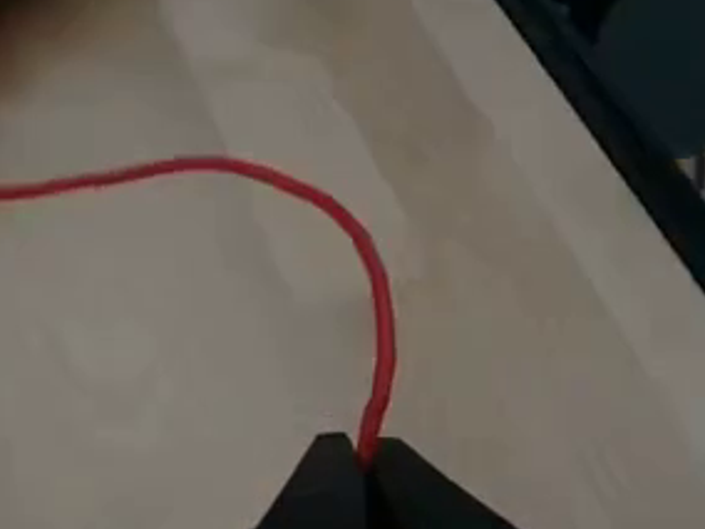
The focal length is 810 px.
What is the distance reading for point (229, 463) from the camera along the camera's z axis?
199 mm

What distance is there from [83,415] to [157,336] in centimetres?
2.9

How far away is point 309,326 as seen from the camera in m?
0.223

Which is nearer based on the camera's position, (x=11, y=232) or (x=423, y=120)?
(x=11, y=232)

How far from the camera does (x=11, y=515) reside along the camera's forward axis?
185mm

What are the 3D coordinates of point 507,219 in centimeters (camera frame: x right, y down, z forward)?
(4.7, -1.3, 25.1)

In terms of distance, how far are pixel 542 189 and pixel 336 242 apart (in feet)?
0.227

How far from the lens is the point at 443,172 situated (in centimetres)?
25.9

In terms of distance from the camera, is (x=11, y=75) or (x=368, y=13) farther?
(x=368, y=13)

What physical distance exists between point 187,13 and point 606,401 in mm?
190

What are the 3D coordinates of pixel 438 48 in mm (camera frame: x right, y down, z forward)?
(29, -74, 290)

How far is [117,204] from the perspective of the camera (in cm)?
23.8

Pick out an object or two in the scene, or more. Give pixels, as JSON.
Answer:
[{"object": "thin red cord", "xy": [95, 185]}]

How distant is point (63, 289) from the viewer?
0.221 metres

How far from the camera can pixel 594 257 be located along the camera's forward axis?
0.246 metres

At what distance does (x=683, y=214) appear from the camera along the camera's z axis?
25.7 cm

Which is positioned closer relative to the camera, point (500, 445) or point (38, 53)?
point (500, 445)

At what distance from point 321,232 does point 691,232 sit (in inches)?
4.46
